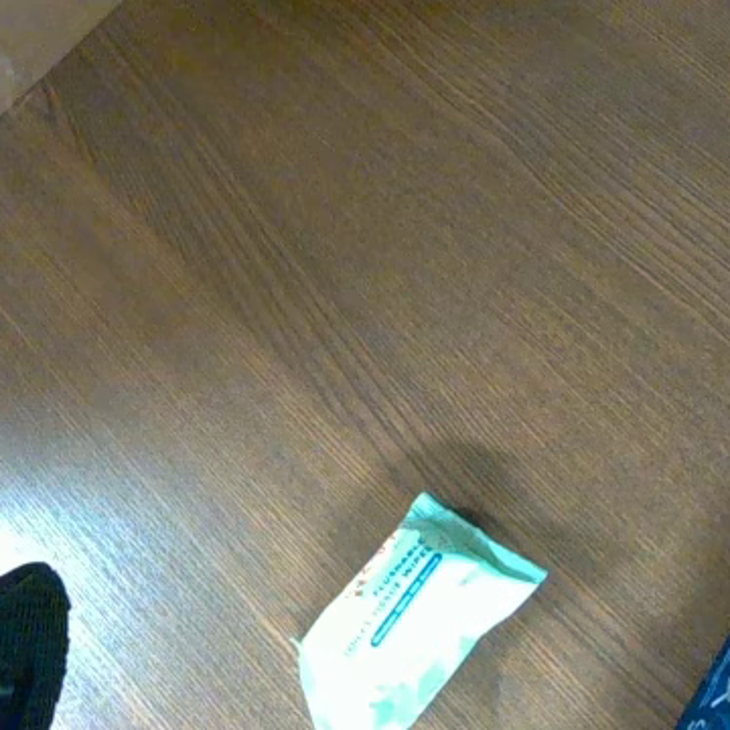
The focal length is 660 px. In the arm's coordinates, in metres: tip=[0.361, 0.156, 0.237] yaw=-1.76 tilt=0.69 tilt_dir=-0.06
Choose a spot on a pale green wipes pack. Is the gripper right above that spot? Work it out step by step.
Pale green wipes pack: at (445, 580)
Where the gripper would land: (482, 545)
Offset right in the image: about -0.016 m
Offset up in the image: about -0.015 m
Image right, in the arm's axes = (cos(yaw), sin(yaw)) = (cos(-1.76), sin(-1.76)) = (-0.188, -0.982)
Image up, in the arm's axes = (-sin(yaw), cos(yaw)) = (0.982, -0.188)
Move = offset right * image right + offset up * image up = -0.016 * (-0.188, -0.982) + (-0.015) * (0.982, -0.188) = (-0.012, 0.019) m
New position = tip + move = (0.361, 0.156) + (-0.012, 0.019) = (0.349, 0.175) m
Length of the move = sqrt((-0.012)^2 + 0.019^2) = 0.022 m
Lined up (within 0.02 m)? 0.022 >= 0.02, so no
